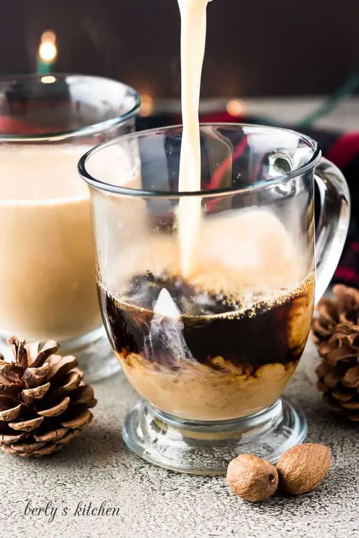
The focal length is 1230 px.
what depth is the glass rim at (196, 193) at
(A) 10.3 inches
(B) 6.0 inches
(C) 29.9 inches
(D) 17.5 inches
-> (D) 17.5 inches
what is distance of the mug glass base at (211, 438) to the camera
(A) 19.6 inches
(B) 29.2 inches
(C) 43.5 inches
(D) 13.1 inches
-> (A) 19.6 inches
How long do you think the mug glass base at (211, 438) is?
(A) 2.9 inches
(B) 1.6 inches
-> (A) 2.9 inches
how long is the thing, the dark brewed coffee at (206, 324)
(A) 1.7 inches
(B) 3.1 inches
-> (B) 3.1 inches
